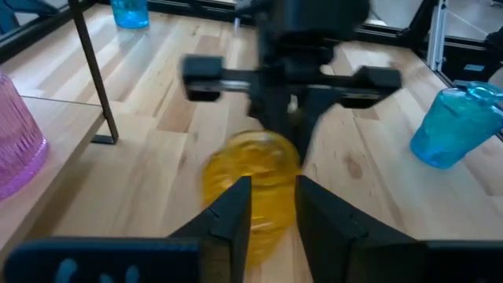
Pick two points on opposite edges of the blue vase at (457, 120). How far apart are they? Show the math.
True size ≈ 7.0 cm
Opposite edges: (438, 94), (476, 146)
Size in pixels = √((476 − 438)² + (146 − 94)²) = 64 px
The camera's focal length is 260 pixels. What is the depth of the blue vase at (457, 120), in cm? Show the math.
Depth = focal length × true size / size in pixels = 260 × 7.0 / 64 = 28.4 cm
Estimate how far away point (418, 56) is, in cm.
57.4
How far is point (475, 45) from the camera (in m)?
0.609
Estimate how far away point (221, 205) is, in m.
0.075
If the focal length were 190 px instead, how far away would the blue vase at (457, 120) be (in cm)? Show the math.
Depth = focal length × true size / size in pixels = 190 × 7.0 / 64 = 20.8 cm
